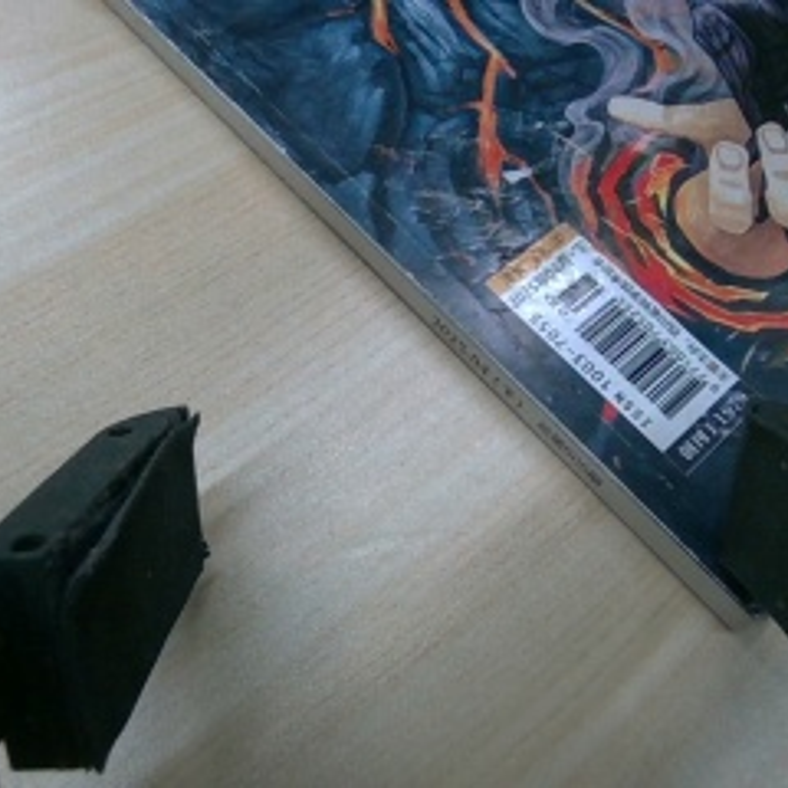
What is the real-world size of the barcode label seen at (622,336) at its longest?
3.9 centimeters
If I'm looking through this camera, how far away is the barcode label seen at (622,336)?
11.4 centimeters
